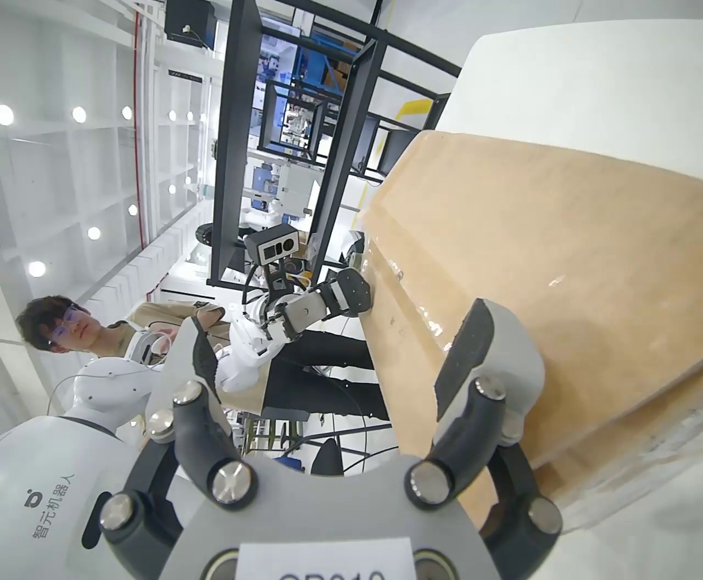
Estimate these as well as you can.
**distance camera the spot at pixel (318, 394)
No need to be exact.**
0.94 m

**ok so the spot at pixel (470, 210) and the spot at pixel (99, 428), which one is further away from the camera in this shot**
The spot at pixel (99, 428)

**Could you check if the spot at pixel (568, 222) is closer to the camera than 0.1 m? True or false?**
False

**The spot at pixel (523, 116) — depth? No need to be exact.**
0.36 m

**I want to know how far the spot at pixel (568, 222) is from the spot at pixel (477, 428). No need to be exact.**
0.12 m

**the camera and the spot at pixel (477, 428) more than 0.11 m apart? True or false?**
False

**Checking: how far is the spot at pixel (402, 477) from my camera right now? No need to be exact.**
0.06 m

